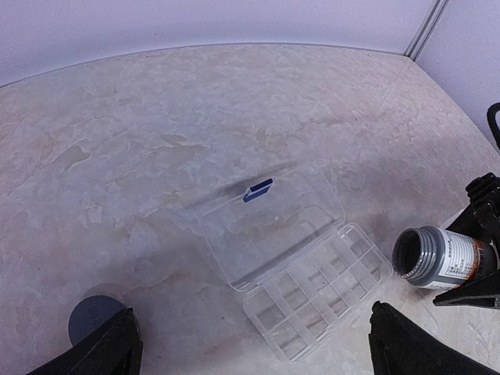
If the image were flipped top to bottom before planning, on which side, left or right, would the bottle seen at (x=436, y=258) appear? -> Right
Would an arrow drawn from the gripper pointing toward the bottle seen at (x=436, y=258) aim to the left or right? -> Right
